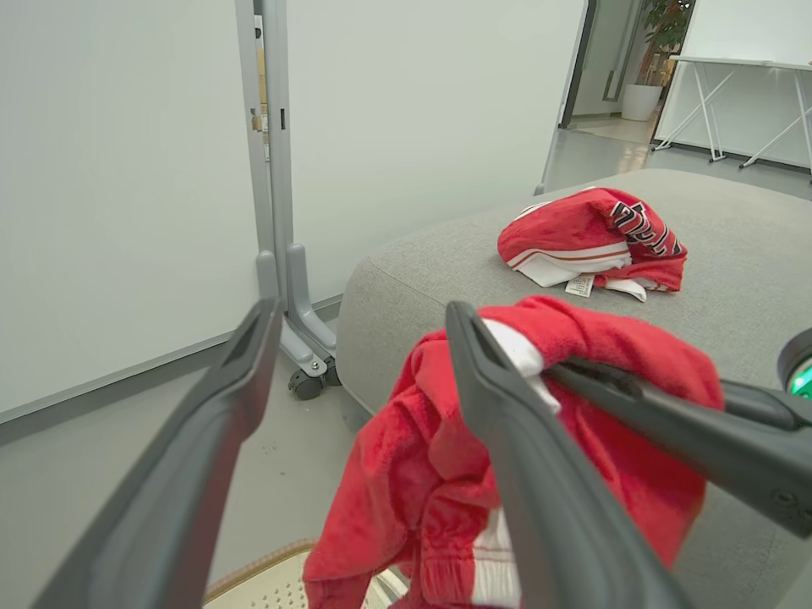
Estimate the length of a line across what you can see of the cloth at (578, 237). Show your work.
Physical span ≈ 19.7 cm
Edge pixels: (506, 226), (687, 254)
Span in pixels = √((687 - 506)² + (254 - 226)²) = 183 px
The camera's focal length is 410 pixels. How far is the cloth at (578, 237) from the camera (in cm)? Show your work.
Depth = focal length × physical span / span in pixels = 410 × 19.7 / 183 = 44.1 cm
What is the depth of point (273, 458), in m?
0.676
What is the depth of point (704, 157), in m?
3.003
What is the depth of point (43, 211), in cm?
57.0
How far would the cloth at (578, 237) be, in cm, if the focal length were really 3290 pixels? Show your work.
Depth = focal length × physical span / span in pixels = 3290 × 19.7 / 183 = 354.2 cm
